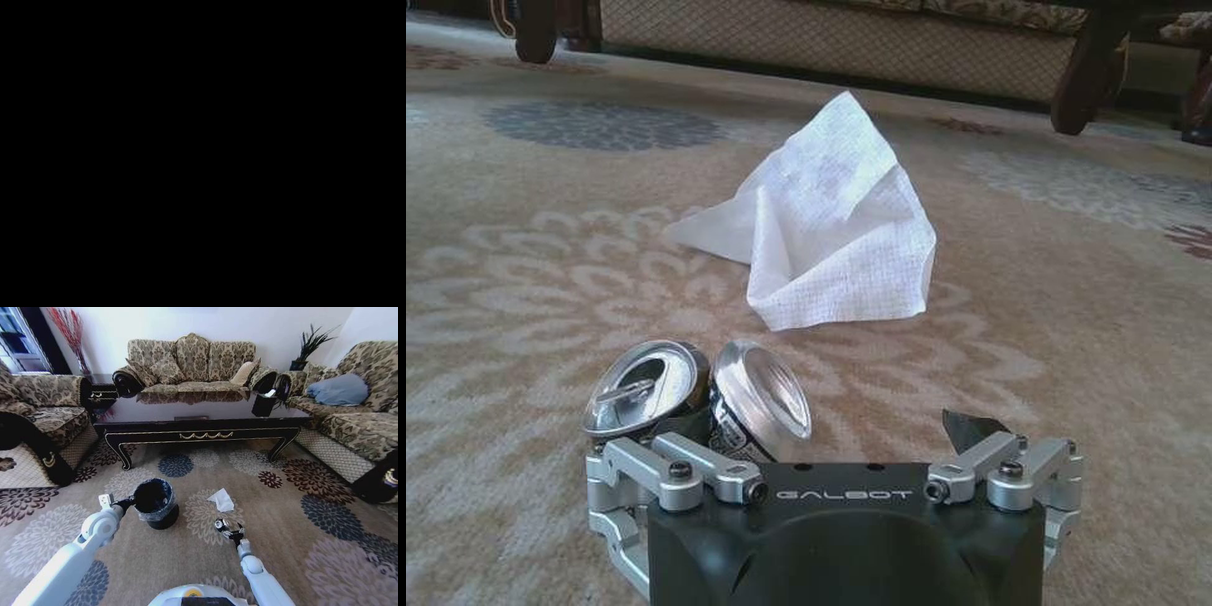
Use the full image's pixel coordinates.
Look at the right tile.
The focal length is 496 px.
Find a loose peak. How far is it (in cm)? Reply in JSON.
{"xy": [828, 222], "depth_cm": 34.7}
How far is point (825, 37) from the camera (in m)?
1.664
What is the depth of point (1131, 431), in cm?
27.4
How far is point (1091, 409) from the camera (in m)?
0.287
